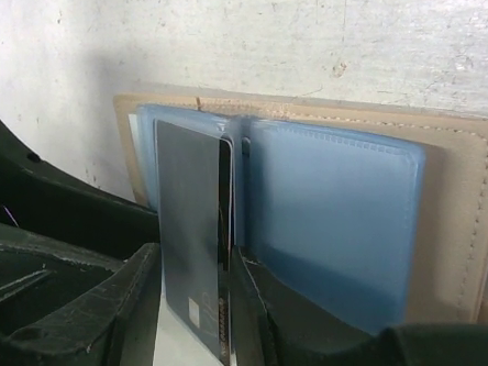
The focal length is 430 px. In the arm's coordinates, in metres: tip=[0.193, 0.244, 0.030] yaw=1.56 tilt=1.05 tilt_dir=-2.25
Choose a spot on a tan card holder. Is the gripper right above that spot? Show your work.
Tan card holder: pixel (467, 151)
Where the gripper would land: (223, 245)
Offset right in the image ≈ 0.071 m
Offset up in the image ≈ 0.044 m
Image right, in the arm's axes = (cos(yaw), sin(yaw)) = (cos(1.56), sin(1.56)) = (0.011, 1.000)
Image up, in the arm's axes = (-sin(yaw), cos(yaw)) = (-1.000, 0.011)
Move = offset right × image right + offset up × image up = 0.071 × (0.011, 1.000) + 0.044 × (-1.000, 0.011) = (-0.043, 0.071) m
Target = tip + move = (0.193, 0.244) + (-0.043, 0.071) = (0.150, 0.315) m
Distance to move = √((-0.043)² + 0.071²) = 0.083 m
Lined up (within 0.02 m)? 0.083 ≥ 0.02, so no
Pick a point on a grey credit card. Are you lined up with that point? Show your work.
Grey credit card: pixel (195, 159)
Where the gripper would land: (223, 245)
Offset right in the image ≈ -0.016 m
Offset up in the image ≈ 0.028 m
Image right, in the arm's axes = (cos(yaw), sin(yaw)) = (cos(1.56), sin(1.56)) = (0.011, 1.000)
Image up, in the arm's axes = (-sin(yaw), cos(yaw)) = (-1.000, 0.011)
Move = offset right × image right + offset up × image up = -0.016 × (0.011, 1.000) + 0.028 × (-1.000, 0.011) = (-0.028, -0.016) m
Target = tip + move = (0.193, 0.244) + (-0.028, -0.016) = (0.165, 0.228) m
Distance to move = √((-0.028)² + (-0.016)²) = 0.032 m
Lined up (within 0.02 m)? 0.032 ≥ 0.02, so no
